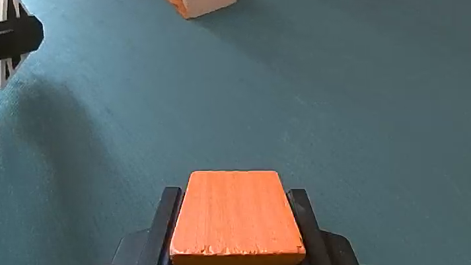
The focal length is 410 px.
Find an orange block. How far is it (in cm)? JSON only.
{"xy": [237, 230], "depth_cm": 9.1}
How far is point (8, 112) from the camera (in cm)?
19.9
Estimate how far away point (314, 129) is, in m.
0.166
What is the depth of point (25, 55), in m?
0.196
